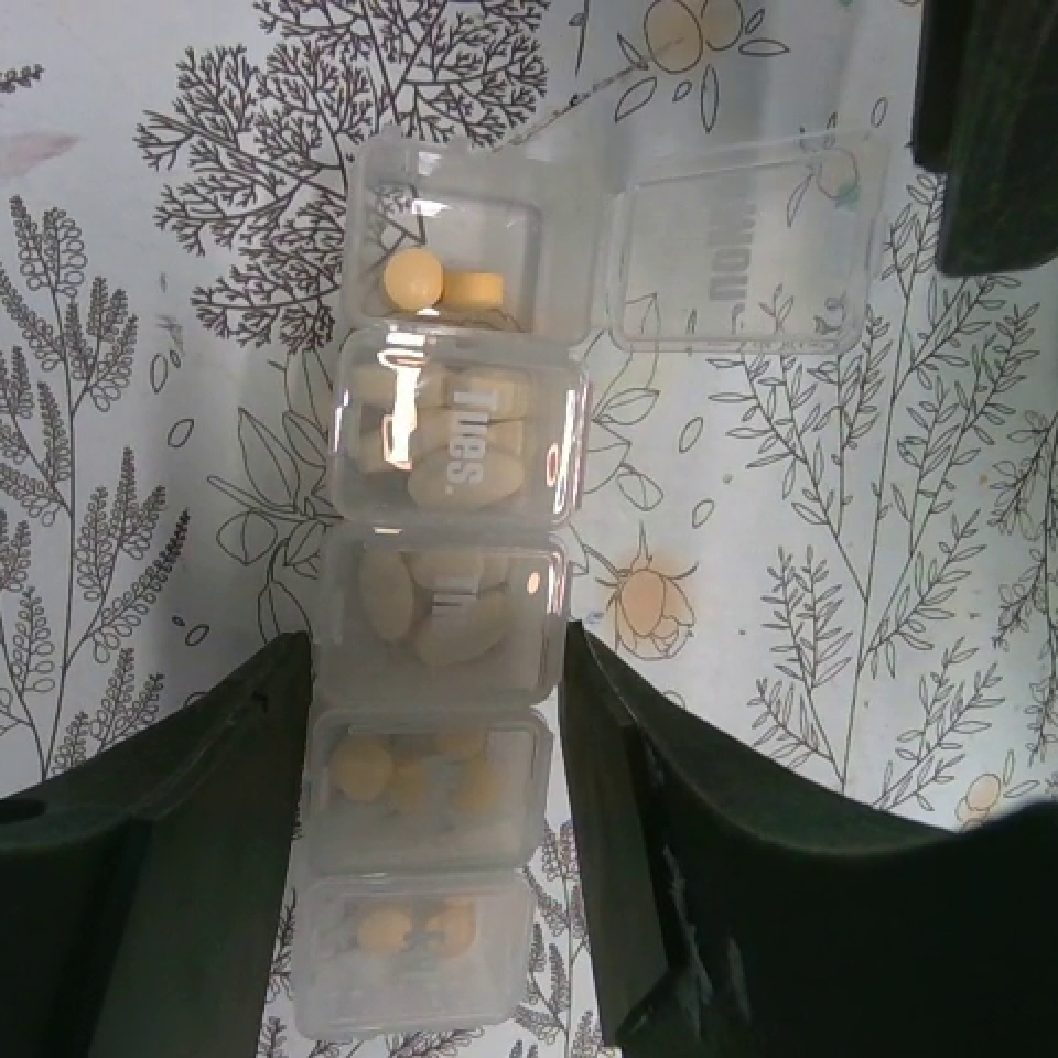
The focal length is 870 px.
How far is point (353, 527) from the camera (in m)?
0.136
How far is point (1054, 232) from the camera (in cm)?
10.7
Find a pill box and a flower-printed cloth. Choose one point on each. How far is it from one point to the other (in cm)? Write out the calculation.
Pill box: pixel (393, 953), depth: about 14.7 cm
Flower-printed cloth: pixel (51, 221), depth: about 13.4 cm
Gap across the image: about 13.1 cm
Depth gap = 14.7 - 13.4 = 1.3 cm
Total distance = sqrt(gap across the image^2 + depth gap^2) = sqrt(13.1^2 + 1.3^2) = 13.2 cm
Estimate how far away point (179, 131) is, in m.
0.136
